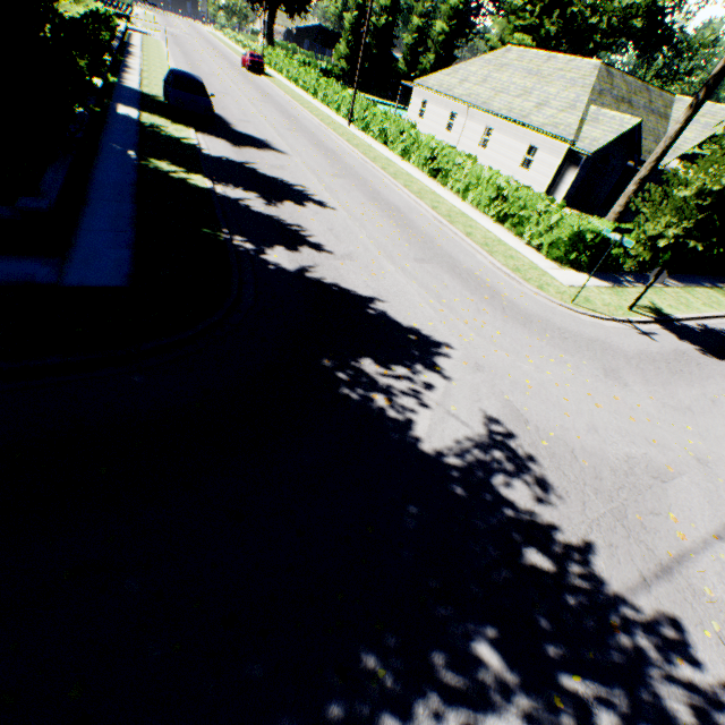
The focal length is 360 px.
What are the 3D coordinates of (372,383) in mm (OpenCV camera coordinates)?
(177, 385, 6656)

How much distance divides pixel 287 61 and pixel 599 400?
49.6 m

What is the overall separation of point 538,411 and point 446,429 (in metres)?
2.29

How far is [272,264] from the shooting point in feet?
29.9

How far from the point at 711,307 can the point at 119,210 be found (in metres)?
21.3

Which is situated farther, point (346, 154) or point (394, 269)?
point (346, 154)

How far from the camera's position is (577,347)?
9.64m

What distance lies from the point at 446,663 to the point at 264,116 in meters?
27.8

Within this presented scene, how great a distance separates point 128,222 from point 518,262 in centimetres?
1230

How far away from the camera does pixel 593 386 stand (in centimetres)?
837

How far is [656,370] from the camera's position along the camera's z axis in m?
9.71

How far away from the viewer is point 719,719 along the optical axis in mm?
3951

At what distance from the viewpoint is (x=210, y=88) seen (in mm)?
25703

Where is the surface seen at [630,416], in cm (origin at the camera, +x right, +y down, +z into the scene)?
(579, 116, 783)

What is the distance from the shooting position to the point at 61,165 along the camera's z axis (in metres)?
8.55

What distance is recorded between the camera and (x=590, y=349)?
9734mm

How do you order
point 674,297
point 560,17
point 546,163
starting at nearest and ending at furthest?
point 674,297, point 546,163, point 560,17

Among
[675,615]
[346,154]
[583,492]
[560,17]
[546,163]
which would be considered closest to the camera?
[675,615]

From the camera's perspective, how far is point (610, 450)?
6859 millimetres

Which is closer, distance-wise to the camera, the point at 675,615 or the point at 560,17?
the point at 675,615

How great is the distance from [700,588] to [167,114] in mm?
23701

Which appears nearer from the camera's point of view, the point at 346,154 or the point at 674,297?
the point at 674,297

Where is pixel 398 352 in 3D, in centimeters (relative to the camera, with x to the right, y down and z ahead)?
(74, -20, 755)
